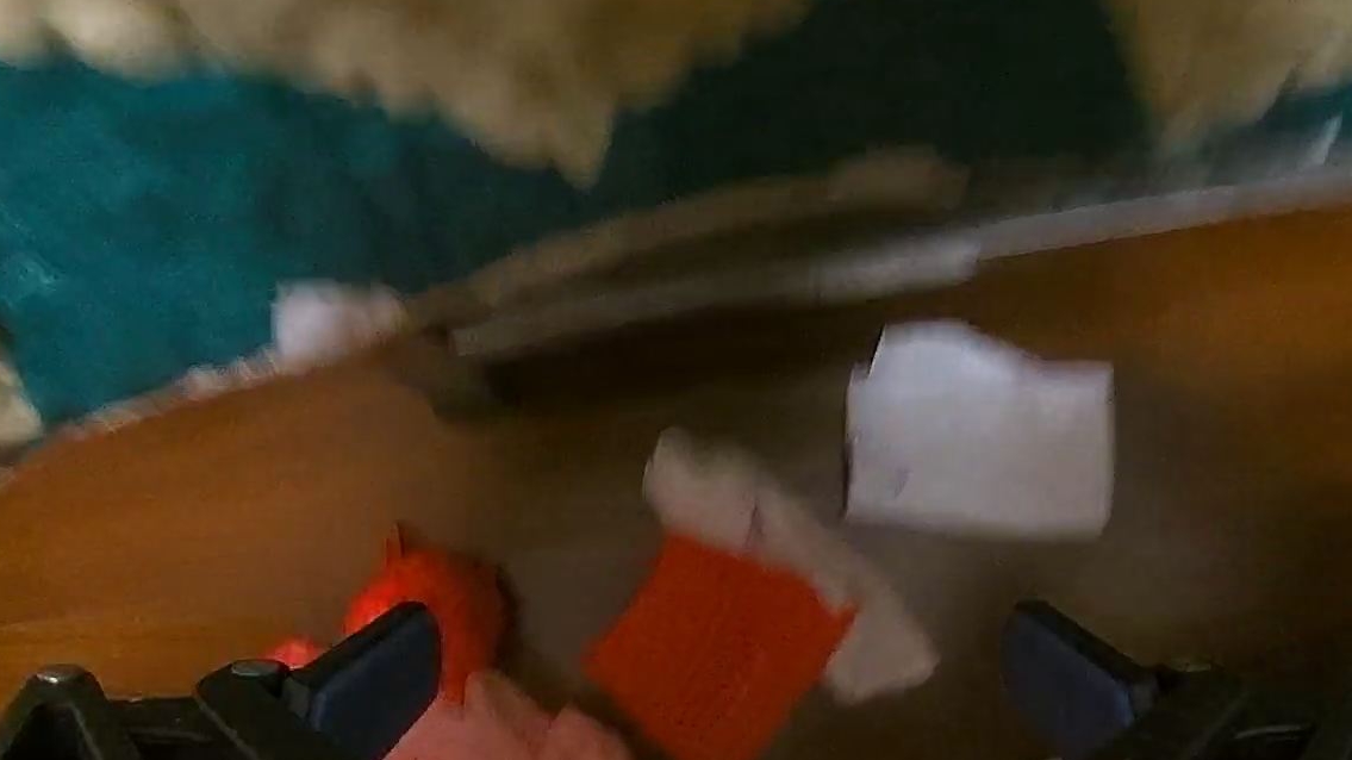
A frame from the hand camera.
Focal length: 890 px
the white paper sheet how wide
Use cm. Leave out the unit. 9.6
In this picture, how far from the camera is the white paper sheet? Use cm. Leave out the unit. 40.8
